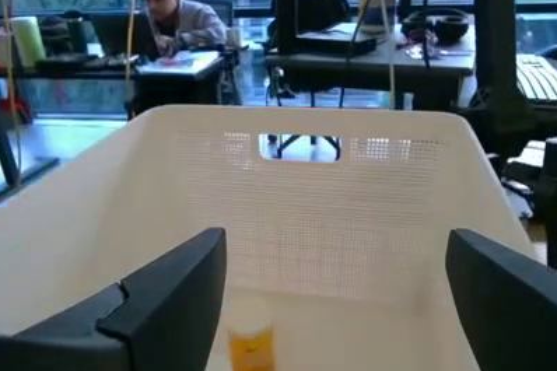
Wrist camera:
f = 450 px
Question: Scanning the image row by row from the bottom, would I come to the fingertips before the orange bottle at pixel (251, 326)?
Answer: No.

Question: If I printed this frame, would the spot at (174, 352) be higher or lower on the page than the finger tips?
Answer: Lower.

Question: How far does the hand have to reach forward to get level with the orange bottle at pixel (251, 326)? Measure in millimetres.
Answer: 218 millimetres.

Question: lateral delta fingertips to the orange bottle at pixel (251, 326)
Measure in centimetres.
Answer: 4 centimetres to the left.

